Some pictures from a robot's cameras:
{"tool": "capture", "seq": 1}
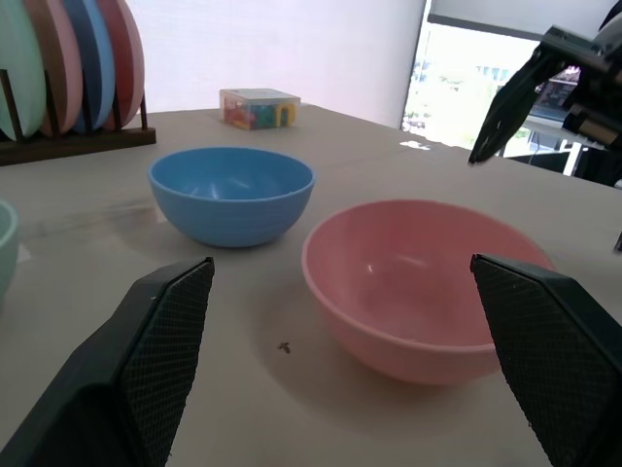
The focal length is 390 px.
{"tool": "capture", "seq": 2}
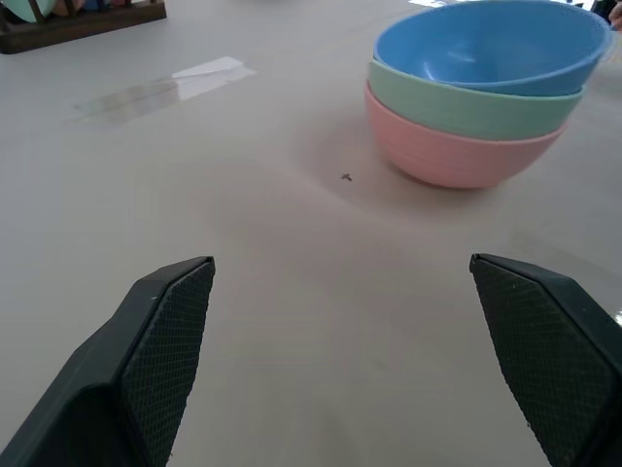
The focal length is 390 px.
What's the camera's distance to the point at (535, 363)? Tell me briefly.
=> Somewhere near 7.4 centimeters.
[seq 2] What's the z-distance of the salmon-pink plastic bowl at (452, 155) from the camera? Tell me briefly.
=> Somewhere near 22.3 centimeters.
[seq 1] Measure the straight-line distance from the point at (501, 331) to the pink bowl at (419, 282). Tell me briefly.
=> Around 18.7 centimeters.
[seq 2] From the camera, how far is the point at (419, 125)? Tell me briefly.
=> The camera is 22.1 centimeters from the point at (419, 125).
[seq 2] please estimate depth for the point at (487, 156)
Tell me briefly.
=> Somewhere near 21.8 centimeters.
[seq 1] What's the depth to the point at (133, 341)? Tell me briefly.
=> I'd say 6.2 centimeters.
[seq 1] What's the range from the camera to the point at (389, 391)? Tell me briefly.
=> 19.4 centimeters from the camera.
